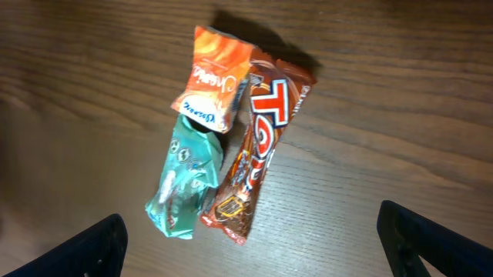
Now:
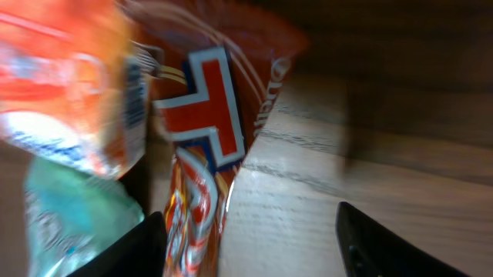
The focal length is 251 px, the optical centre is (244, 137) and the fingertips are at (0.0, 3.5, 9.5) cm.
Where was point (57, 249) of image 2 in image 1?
[187, 164]
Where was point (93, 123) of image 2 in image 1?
[224, 104]
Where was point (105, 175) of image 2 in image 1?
[220, 129]
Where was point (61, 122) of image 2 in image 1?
[212, 101]
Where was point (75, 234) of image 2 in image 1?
[196, 159]
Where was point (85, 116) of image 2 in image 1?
[223, 100]
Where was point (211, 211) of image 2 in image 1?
[269, 147]
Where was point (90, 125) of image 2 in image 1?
[223, 104]
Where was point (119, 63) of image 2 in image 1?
[239, 81]
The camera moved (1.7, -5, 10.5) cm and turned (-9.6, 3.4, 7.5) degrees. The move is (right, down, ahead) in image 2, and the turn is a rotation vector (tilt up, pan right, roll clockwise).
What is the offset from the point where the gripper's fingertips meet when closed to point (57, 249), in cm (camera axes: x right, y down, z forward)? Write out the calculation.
Same point in image 1: (187, 164)
Lens distortion: small
Without the rotation = (187, 164) rotated by (9.6, -3.4, -7.5) degrees = (173, 130)
Parallax in y = 130 − 249 = -119 px
Pixels from centre = 130 − 137 = -7 px
Depth = (focal length × move down − pixels from centre × move ahead) / parallax = (251 × (-5) − (-7) × 10.5) / (-119) = (-1255 − (-73.5)) / (-119) = -1181.5 / (-119) = 9.9 cm
Right of the camera ≈ -7.5 cm
Down from the camera ≈ 4.5 cm
Offset = (right, down, depth) − fingertips = (-7.5, 4.5, 9.9) − (0.0, 3.5, 9.5) = (-7.5, 1.0, 0.4) cm
Between the fingers? no
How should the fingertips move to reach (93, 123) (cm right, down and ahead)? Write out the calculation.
Same point in image 1: (224, 104)
Lens distortion: small
Without the rotation = (224, 104) rotated by (9.6, -3.4, -7.5) degrees = (201, 64)
Parallax in x = 201 − 93 = 108 px
Pixels from centre = 201 − 244 = -43 px
Depth = (focal length × move right − pixels from centre × move ahead) / parallax = (251 × 1.7 − (-43) × 10.5) / 108 = (426.7 − (-451.5)) / 108 = 878.2 / 108 = 8.1 cm
Right of the camera = (x − centre x) × depth / focal length = (93 − 244) × 8.1 / 251 = -4.9 cm
Down from the camera = (y − centre y) × depth / focal length = (123 − 137) × 8.1 / 251 = -0.5 cm
Offset = (right, down, depth) − fingertips = (-4.9, -0.5, 8.1) − (0.0, 3.5, 9.5) = (-4.9, -4.0, -1.4) cm
Between the fingers? no
